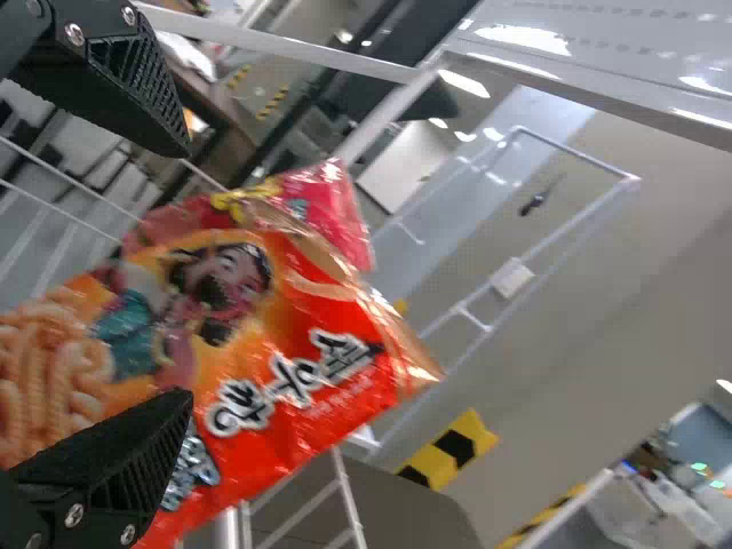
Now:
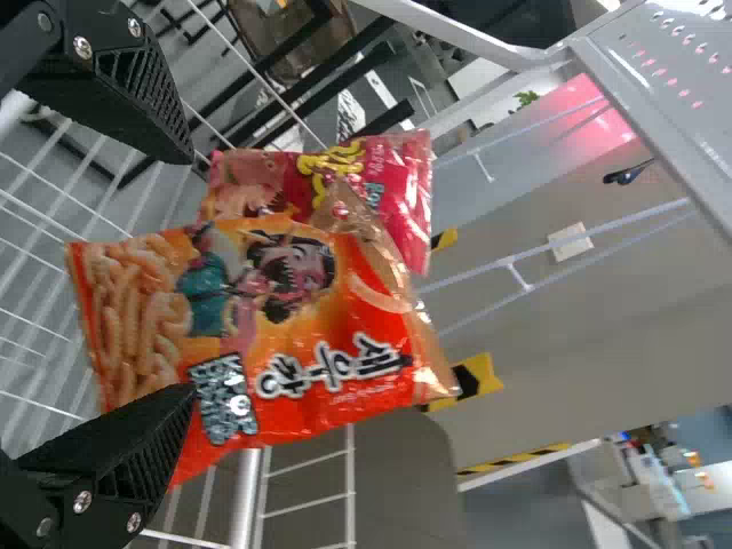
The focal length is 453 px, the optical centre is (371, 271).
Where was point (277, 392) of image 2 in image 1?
[236, 427]
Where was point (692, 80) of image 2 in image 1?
[556, 29]
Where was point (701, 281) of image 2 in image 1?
[638, 275]
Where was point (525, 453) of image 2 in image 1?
[545, 509]
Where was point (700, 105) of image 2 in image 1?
[571, 40]
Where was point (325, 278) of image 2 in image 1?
[262, 282]
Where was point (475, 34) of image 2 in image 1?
[357, 57]
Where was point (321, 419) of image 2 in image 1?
[298, 444]
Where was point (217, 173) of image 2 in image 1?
[129, 238]
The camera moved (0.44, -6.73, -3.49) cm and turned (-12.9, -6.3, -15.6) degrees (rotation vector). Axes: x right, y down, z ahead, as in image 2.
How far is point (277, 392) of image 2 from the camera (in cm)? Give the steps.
In image 1: (236, 427)
Lens distortion: small
Without the rotation = (236, 427) rotated by (12.9, 6.3, 15.6) degrees = (272, 286)
Parallax in y = 286 - 392 = -106 px
Pixels from centre = 286 - 271 = 15 px
Depth = (focal length * move down - pixels from centre * move ahead) / parallax = (453 * (-6.73) - 15 * (-3.49)) / (-106) = (-3048.69 - (-52.35)) / (-106) = -2996.34 / (-106) = 28.3 cm
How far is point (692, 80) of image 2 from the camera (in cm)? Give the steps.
In image 1: (556, 29)
Lens distortion: small
Without the rotation = (556, 29) rotated by (12.9, 6.3, 15.6) degrees = (742, -60)
Parallax in y = -60 - 80 = -140 px
Pixels from centre = -60 - 271 = -331 px
Depth = (focal length * move down - pixels from centre * move ahead) / parallax = (453 * (-6.73) - (-331) * (-3.49)) / (-140) = (-3048.69 - 1155.19) / (-140) = -4203.88 / (-140) = 30.0 cm
